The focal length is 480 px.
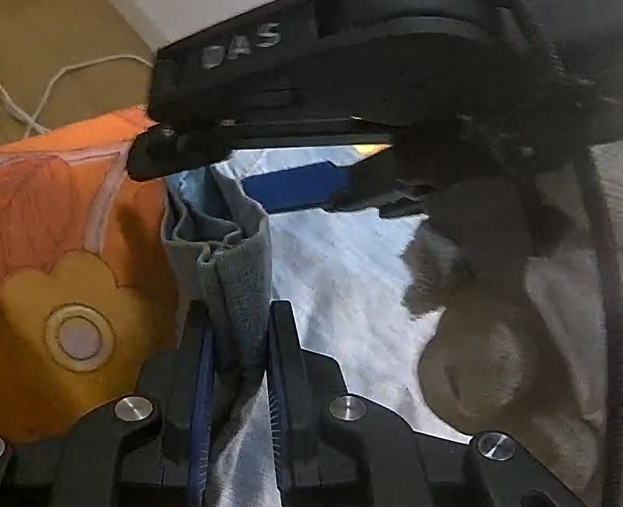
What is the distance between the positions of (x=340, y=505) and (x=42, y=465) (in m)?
0.049

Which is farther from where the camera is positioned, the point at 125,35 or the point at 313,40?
the point at 125,35

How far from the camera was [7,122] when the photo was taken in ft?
1.682

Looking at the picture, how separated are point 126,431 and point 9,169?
0.124 m

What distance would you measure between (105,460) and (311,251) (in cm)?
16.0

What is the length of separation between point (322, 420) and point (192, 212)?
0.237ft

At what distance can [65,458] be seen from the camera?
0.208 ft

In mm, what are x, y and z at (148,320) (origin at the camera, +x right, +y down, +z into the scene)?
(-54, 24, 156)

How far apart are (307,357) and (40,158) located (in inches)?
5.13

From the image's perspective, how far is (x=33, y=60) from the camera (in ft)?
1.930

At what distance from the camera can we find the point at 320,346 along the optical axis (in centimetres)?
19.0

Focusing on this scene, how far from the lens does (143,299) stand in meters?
0.158

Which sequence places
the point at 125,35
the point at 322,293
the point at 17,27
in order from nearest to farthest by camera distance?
1. the point at 322,293
2. the point at 17,27
3. the point at 125,35

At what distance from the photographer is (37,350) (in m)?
0.130

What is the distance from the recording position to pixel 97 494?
0.058 m

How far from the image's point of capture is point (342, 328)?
20.4 cm

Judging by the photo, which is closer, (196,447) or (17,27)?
(196,447)

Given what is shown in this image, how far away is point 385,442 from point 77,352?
0.344 feet

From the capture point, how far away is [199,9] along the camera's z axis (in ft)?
2.392

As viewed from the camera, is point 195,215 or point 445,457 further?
point 195,215

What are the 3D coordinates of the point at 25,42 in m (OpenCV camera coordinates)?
(-0.433, -0.317, 0.592)

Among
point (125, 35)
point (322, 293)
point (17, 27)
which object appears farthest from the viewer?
point (125, 35)

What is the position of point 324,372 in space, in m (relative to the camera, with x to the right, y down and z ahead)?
(0.003, 0.024, 0.097)
